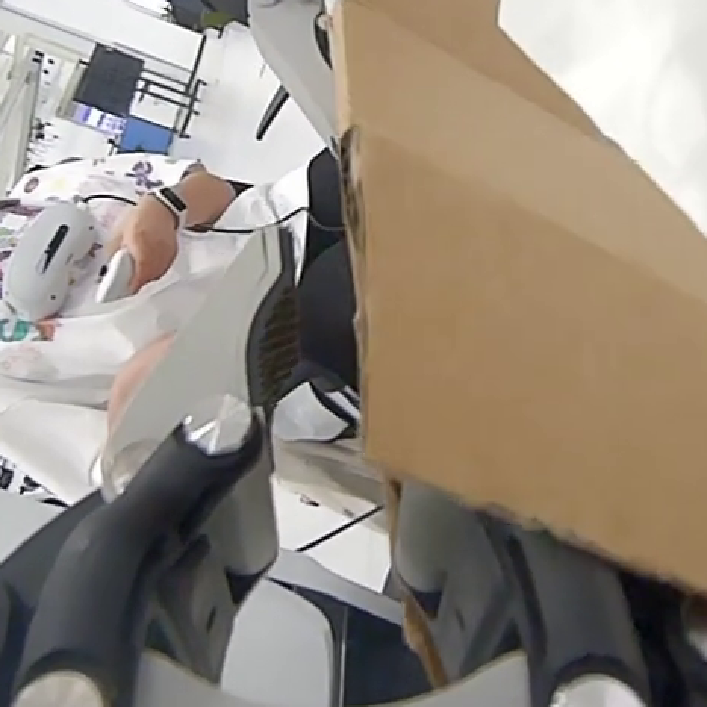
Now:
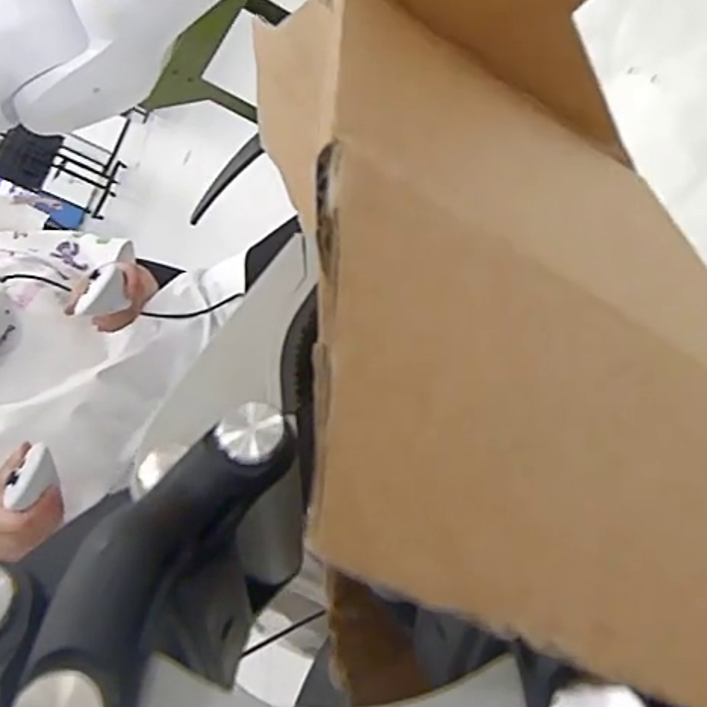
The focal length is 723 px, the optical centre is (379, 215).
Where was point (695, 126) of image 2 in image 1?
out of view
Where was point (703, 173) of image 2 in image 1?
out of view
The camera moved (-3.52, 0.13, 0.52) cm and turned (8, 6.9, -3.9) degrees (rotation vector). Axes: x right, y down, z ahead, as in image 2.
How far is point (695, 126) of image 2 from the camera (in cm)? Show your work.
In image 1: out of view, so can't triangulate
Estimated depth ≈ 35.2 cm
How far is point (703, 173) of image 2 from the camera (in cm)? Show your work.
In image 1: out of view, so can't triangulate
Estimated depth ≈ 33.5 cm
